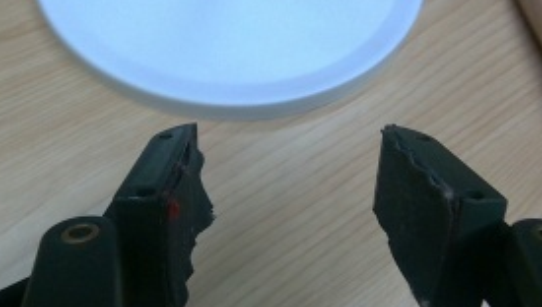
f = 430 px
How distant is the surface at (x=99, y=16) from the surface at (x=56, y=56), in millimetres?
About 29 mm.
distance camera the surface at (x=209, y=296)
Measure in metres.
About 0.164 m.
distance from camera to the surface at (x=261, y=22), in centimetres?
About 21.2 cm.
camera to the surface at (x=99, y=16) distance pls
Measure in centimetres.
About 20.1 cm.
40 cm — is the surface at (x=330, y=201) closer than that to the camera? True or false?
True.
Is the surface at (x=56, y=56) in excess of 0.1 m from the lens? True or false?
True.
